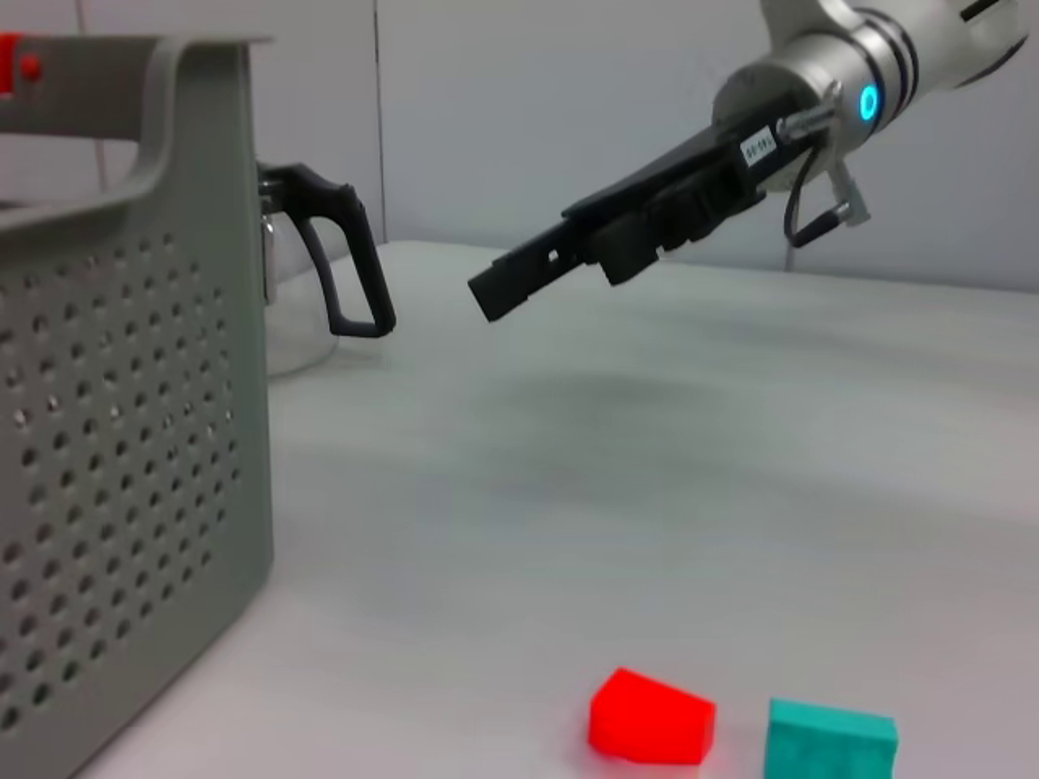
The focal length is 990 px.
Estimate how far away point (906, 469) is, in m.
0.473
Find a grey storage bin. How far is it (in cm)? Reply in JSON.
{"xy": [114, 489], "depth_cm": 26.7}
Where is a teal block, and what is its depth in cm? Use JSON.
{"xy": [832, 748], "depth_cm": 25.7}
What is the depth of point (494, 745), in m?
0.293
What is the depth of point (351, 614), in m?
0.357
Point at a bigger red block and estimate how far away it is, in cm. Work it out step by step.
Location: (650, 718)
Edge pixels: (589, 704), (711, 744)
Size in pixels = √((711 − 589)² + (744 − 704)²) = 128 px
Actual size ≈ 3.6 cm
Distance from the camera = focal length × actual size / size in pixels = 990 × 3.6 / 128 = 27.8 cm
